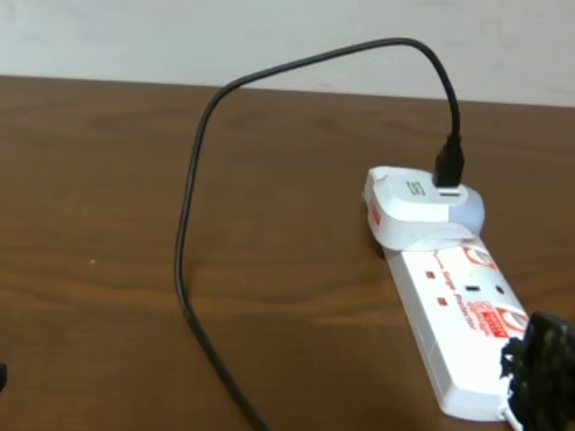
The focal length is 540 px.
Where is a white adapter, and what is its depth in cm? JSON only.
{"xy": [465, 313], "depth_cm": 29.4}
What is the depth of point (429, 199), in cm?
34.4
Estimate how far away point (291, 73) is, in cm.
60.6
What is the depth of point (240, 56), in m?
0.597
